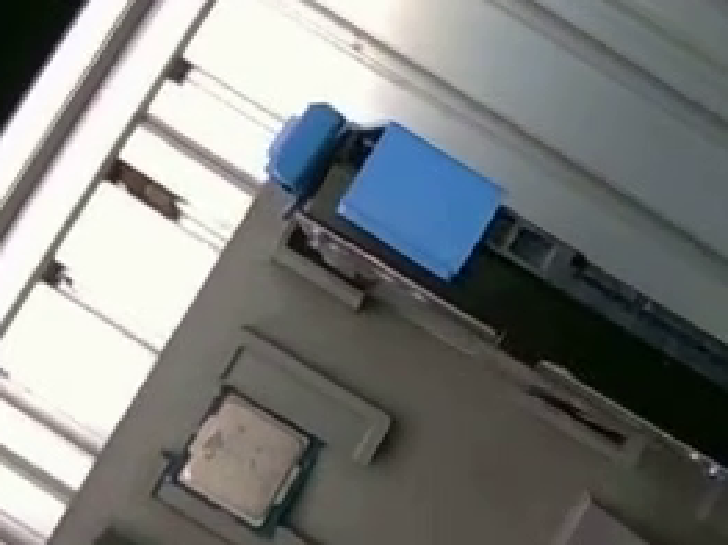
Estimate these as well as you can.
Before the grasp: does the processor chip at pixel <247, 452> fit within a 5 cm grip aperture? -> Yes.
